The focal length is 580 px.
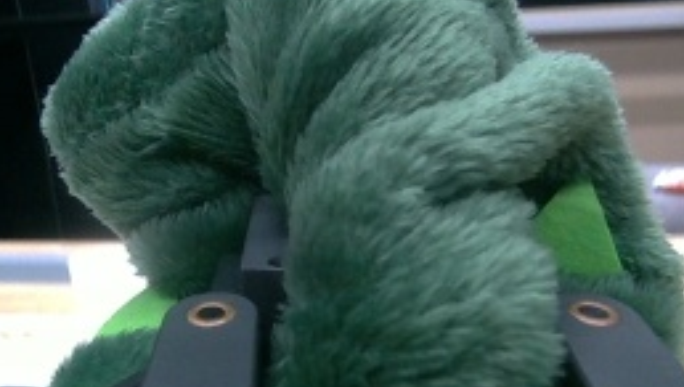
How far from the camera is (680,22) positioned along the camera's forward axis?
1304 mm

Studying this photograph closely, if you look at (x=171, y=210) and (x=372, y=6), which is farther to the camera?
(x=171, y=210)

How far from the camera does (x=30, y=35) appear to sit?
1.186 meters

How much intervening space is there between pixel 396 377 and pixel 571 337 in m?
0.023

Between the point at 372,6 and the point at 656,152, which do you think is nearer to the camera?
the point at 372,6

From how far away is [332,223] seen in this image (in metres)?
0.073

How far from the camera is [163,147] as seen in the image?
0.372 ft

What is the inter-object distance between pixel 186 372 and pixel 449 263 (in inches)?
1.30

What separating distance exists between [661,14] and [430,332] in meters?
1.481

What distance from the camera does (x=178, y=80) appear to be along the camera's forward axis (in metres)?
0.108

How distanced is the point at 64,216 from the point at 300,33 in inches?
55.88

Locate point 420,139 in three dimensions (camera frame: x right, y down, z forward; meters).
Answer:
(0.010, -0.007, 0.074)

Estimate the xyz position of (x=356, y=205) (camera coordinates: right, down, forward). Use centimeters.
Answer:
(0.2, 0.1, 7.2)

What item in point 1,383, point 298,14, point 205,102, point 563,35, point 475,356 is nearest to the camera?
point 475,356

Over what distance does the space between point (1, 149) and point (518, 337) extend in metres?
1.447

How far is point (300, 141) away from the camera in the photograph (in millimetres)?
85

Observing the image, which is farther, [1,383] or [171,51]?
[1,383]

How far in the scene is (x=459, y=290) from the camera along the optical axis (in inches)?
2.65

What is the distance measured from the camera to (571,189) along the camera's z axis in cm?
9.4

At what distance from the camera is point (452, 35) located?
8.0cm

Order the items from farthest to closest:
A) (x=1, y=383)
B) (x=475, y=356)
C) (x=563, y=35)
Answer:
(x=563, y=35)
(x=1, y=383)
(x=475, y=356)

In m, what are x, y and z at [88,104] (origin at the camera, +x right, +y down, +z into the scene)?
(-0.051, -0.018, 0.115)

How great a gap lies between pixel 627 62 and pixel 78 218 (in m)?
1.373
